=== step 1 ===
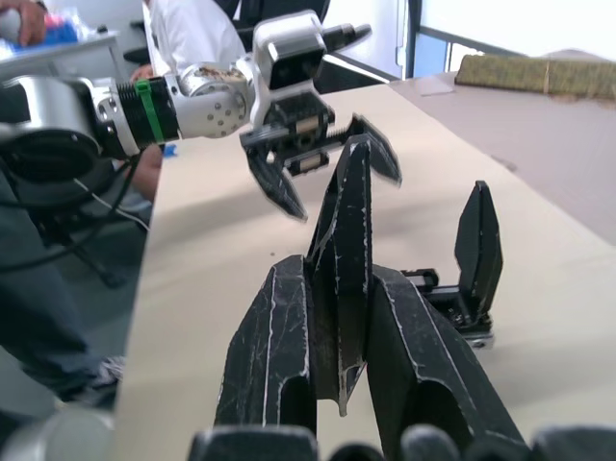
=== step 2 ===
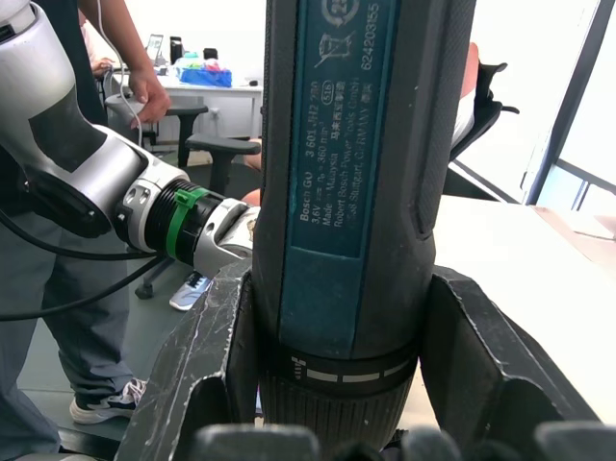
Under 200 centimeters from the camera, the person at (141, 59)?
yes
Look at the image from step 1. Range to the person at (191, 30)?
126.2 centimeters
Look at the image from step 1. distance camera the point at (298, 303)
6.8 centimeters
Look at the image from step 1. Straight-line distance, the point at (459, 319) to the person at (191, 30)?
137.1 centimeters
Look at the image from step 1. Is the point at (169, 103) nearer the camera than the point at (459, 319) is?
no
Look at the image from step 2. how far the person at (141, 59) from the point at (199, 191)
70.3 centimeters
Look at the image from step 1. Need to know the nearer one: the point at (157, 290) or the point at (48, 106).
the point at (48, 106)
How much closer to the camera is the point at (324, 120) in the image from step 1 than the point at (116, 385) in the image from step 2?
61.6 centimeters
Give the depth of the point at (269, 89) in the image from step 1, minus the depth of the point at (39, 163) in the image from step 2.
5.8 centimeters
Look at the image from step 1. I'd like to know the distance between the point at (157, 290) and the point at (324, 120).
19.8 centimeters
